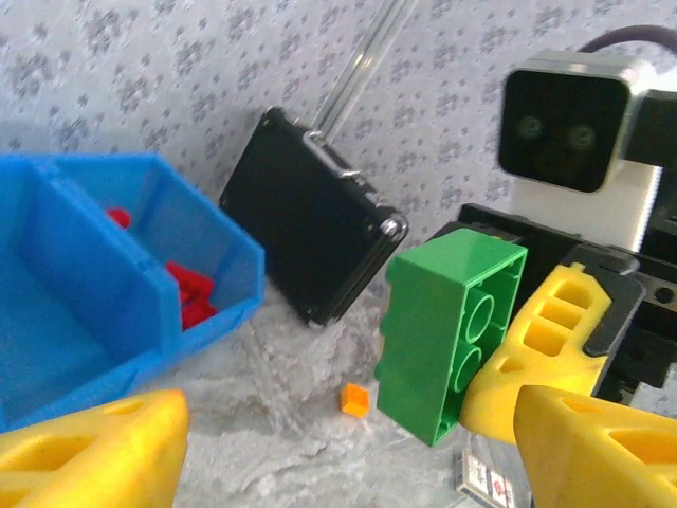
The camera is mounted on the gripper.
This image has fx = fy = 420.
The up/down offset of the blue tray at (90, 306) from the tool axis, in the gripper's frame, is 0.15 m down.
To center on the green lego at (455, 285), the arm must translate right.
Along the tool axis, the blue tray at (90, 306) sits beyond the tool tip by 0.28 m.
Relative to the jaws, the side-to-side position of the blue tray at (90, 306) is 0.26 m left.
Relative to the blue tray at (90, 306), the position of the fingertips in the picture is lower.
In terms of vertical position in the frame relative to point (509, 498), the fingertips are further up.
